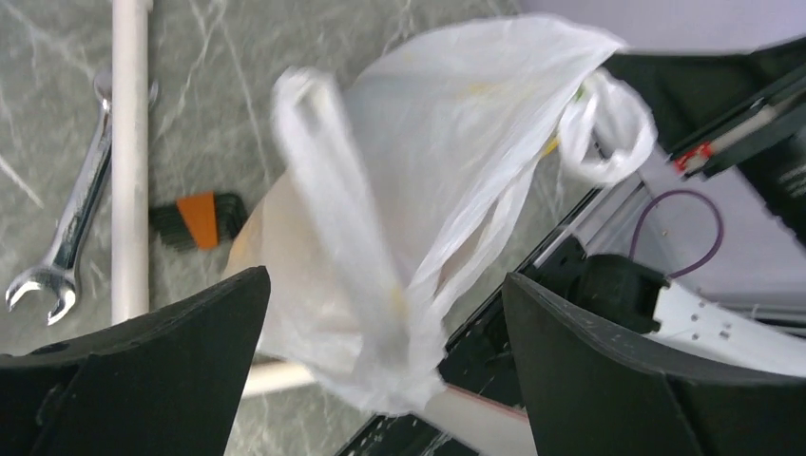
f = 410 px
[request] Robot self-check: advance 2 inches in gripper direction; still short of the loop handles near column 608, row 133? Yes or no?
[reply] Yes.
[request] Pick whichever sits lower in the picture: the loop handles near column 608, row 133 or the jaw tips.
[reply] The jaw tips.
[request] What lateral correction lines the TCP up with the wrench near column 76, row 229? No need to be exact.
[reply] Left by 10 inches.
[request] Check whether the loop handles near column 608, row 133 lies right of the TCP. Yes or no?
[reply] Yes.
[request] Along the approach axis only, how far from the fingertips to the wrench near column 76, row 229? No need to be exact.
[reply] 5 inches.
